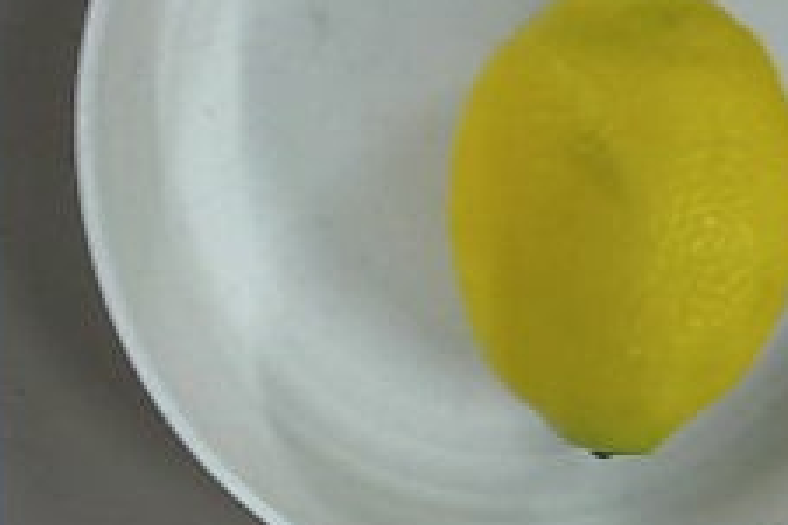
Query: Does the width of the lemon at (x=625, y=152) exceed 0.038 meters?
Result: Yes
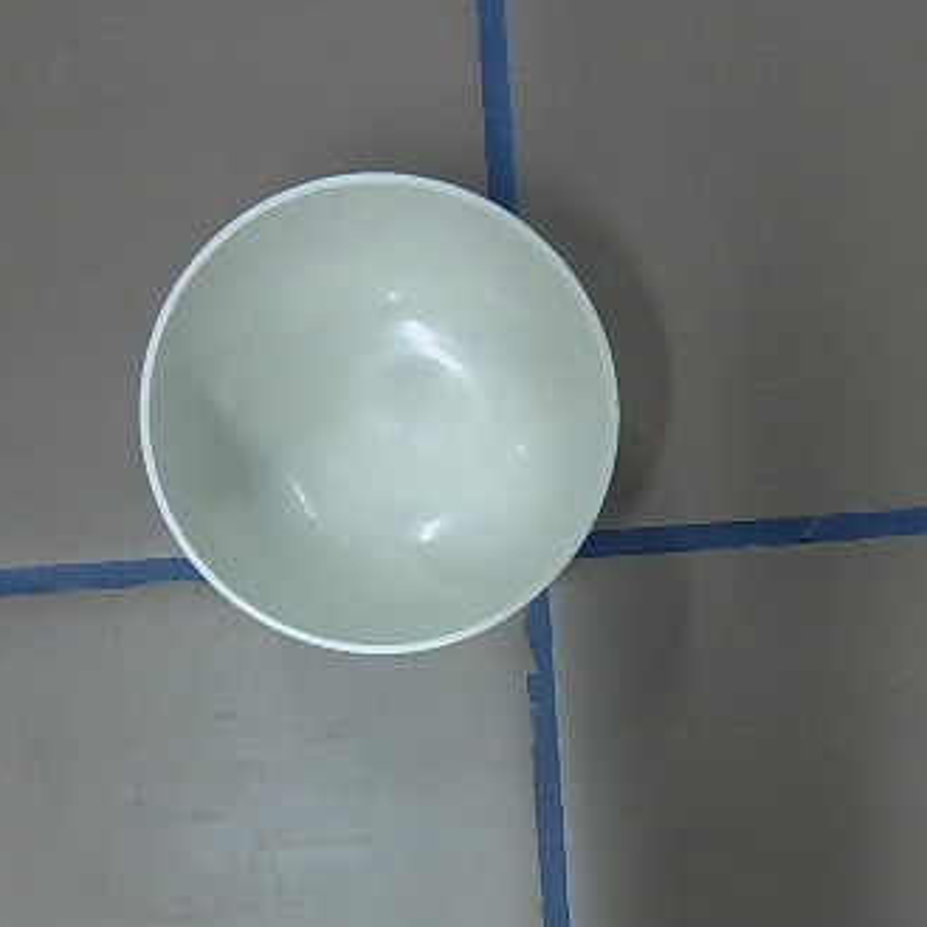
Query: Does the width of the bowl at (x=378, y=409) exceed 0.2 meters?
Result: No
